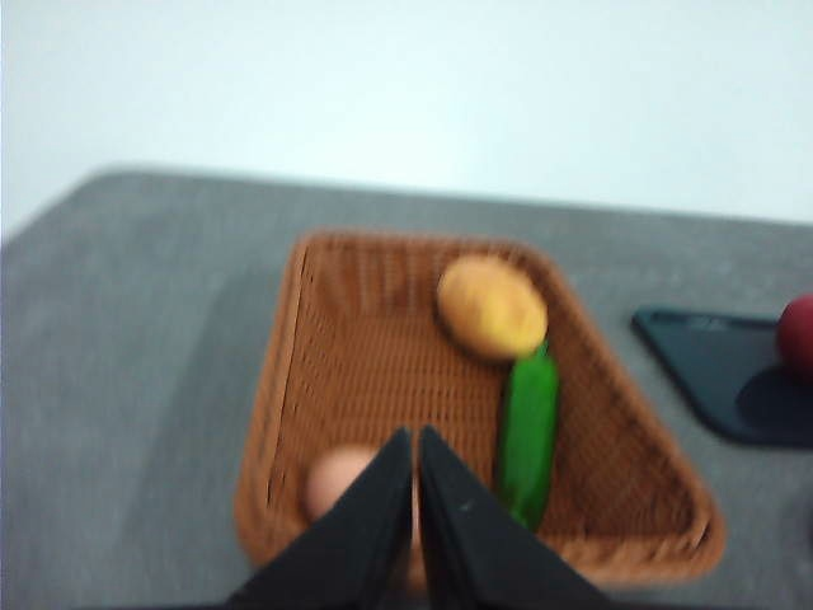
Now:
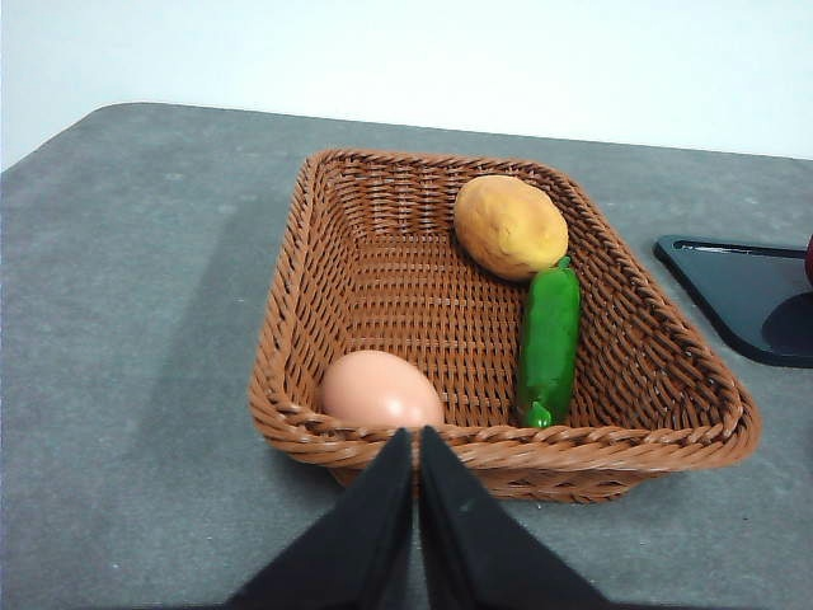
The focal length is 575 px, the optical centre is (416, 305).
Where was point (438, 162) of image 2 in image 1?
[423, 243]
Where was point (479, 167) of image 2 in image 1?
[462, 247]
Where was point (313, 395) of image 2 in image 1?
[296, 497]
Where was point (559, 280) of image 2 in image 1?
[537, 370]
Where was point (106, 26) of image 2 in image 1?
[103, 94]
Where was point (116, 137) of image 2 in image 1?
[110, 204]
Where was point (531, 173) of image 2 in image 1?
[512, 254]
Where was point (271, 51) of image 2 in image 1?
[264, 120]
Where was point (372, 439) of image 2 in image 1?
hidden
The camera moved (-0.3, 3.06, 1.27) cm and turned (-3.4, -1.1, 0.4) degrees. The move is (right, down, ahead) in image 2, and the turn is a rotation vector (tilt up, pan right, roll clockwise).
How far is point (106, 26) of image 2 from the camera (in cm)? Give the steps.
Same point in image 1: (103, 94)
Lens distortion: small
With the camera's turn undone = (103, 94) rotated by (3.4, 1.1, -0.4) degrees = (108, 59)
Shift in y = 59 - 26 = 33 px
Pixels from centre = 59 - 305 = -246 px
Depth = (focal length * move down - pixels from centre * move ahead) / shift = (575 * 3.06 - (-246) * 1.27) / 33 = (1759.5 - (-312.42)) / 33 = 2071.92 / 33 = 62.8 cm
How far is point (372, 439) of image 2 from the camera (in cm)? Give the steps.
Same point in image 1: hidden, so can't triangulate
Estimated depth ≈ 20.2 cm
